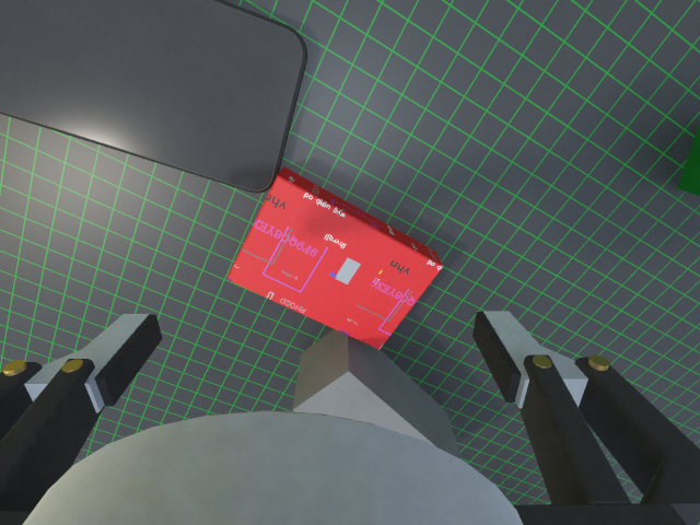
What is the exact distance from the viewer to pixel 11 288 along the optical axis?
21.5 cm

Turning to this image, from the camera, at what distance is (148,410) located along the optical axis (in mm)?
260

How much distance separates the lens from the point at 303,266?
0.189 m

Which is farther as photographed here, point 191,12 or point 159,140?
point 159,140

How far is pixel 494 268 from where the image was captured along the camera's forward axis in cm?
21.6

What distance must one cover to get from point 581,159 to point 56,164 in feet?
0.870

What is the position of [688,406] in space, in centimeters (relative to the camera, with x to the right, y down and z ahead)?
(24.6, 10.4, 26.8)

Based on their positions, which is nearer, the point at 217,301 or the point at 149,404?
the point at 217,301

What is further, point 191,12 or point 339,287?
point 339,287

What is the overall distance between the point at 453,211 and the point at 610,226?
90 millimetres

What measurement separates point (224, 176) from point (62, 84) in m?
0.076

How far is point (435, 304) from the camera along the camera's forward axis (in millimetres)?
226

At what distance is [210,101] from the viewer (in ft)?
0.545

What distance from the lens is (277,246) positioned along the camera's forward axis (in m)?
0.184

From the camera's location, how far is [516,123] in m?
0.181

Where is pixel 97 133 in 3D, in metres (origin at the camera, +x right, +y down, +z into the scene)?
(-0.117, -0.060, 0.171)

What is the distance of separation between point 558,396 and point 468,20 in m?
0.157
